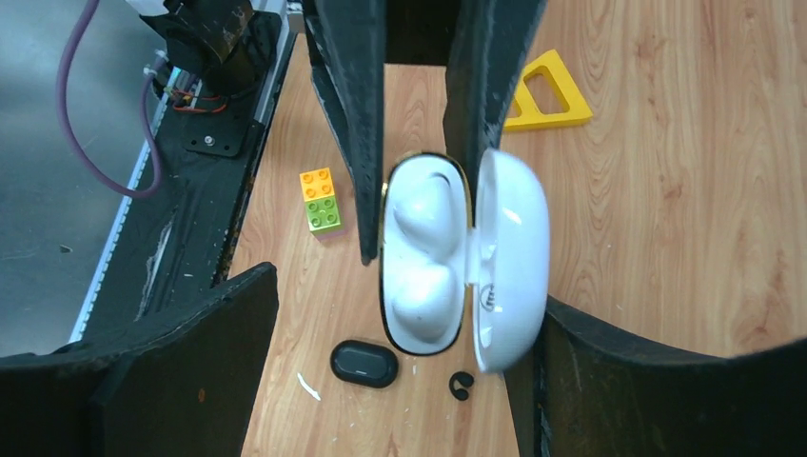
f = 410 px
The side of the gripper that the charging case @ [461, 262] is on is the right.
